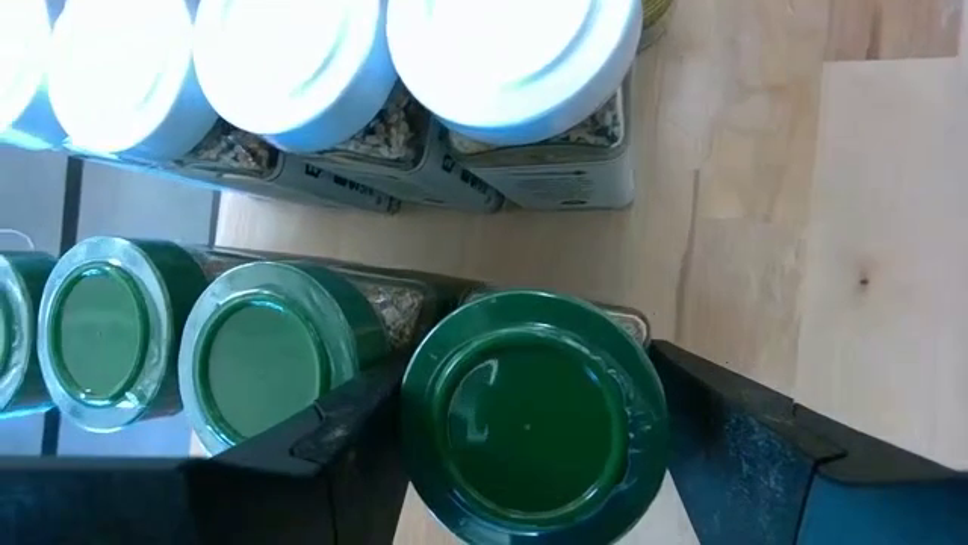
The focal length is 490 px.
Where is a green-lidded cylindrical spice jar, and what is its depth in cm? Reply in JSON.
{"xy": [530, 421], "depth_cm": 7.7}
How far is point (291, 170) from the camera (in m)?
0.140
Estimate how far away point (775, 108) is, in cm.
20.4
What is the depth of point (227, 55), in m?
0.096
